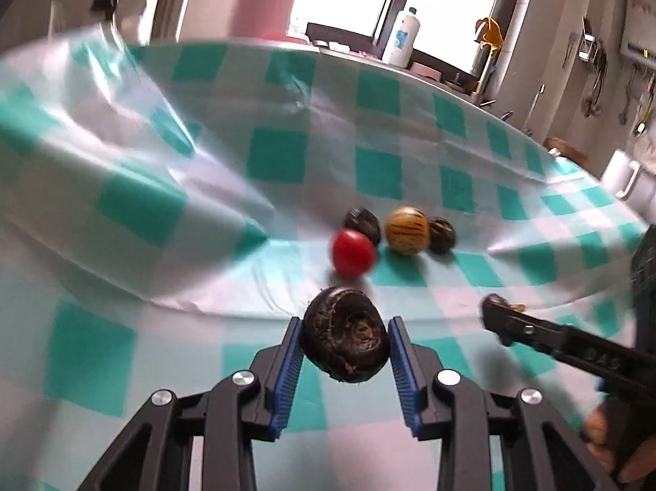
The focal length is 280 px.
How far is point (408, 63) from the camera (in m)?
0.846
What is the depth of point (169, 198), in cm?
15.5
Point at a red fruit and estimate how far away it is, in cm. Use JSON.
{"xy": [352, 251], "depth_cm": 21.6}
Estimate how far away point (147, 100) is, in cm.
18.8
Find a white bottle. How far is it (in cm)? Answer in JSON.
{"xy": [398, 50], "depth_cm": 77.7}
